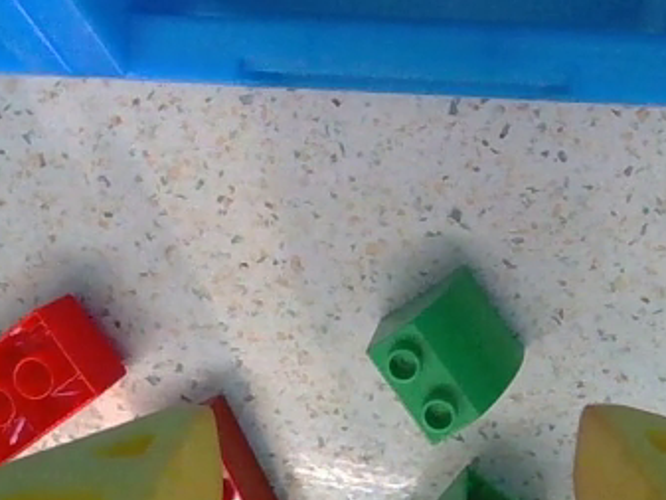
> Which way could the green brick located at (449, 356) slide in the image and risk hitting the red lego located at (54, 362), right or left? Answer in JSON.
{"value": "left"}
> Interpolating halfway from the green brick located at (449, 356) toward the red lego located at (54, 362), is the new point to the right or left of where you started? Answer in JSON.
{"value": "left"}
